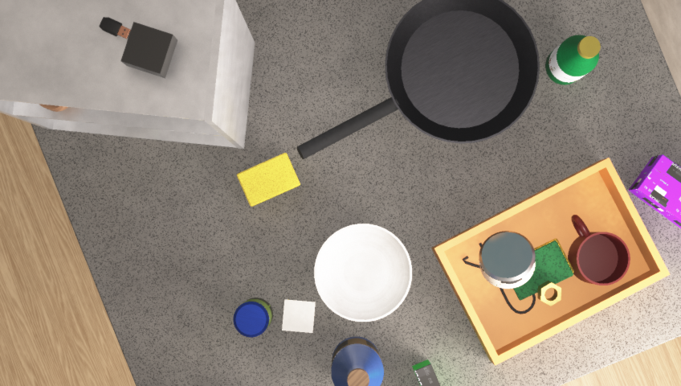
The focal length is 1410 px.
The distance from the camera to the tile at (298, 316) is 222 cm.
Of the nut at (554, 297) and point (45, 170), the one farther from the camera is point (45, 170).
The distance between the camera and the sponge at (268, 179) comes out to 220 cm.
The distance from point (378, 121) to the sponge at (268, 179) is 20 cm.
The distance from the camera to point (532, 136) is 223 cm.
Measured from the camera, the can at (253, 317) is 209 cm away.
